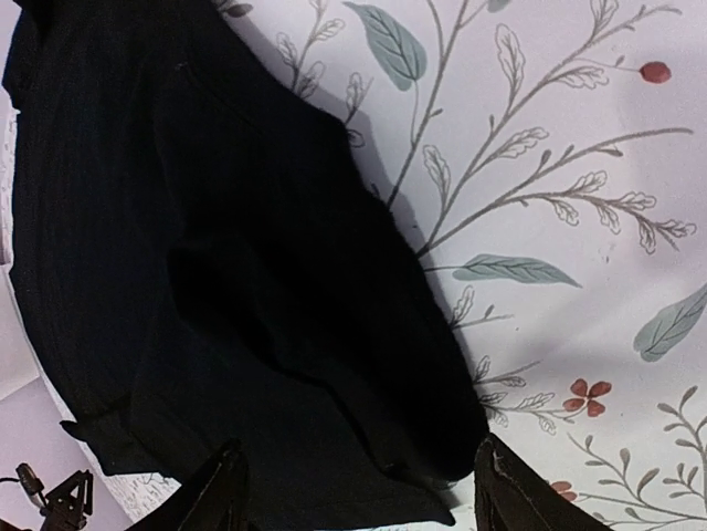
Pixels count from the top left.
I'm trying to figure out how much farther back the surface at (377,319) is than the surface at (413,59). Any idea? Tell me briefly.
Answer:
Just about 0.9in.
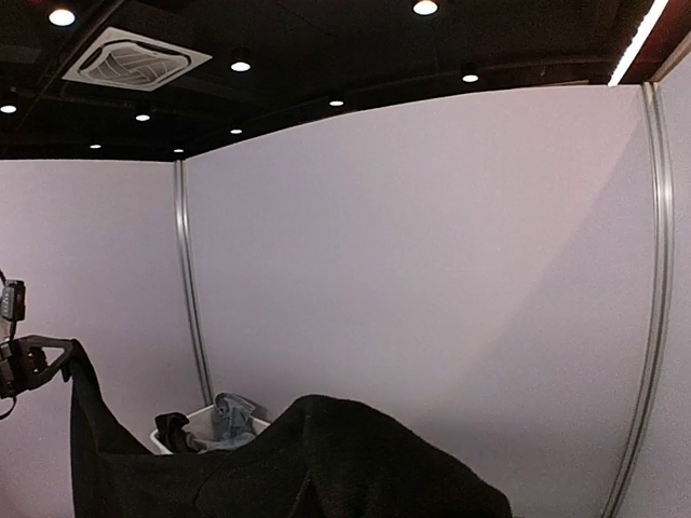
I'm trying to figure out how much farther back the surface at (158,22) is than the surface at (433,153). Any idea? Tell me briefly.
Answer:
Just about 50.3in.
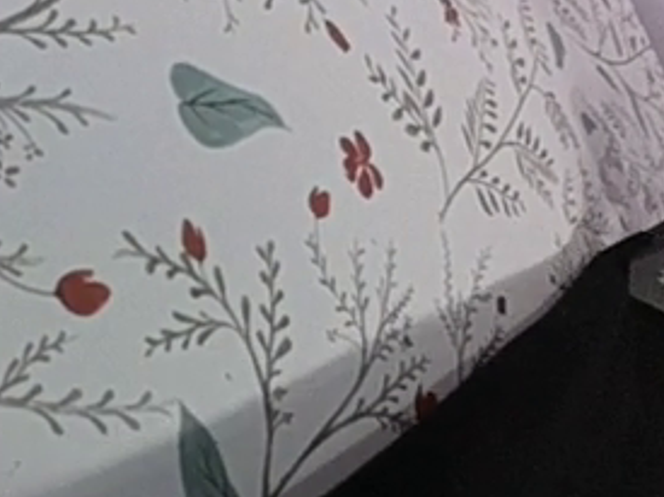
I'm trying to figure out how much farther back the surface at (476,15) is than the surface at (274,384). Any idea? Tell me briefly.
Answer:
Just about 5.9in.
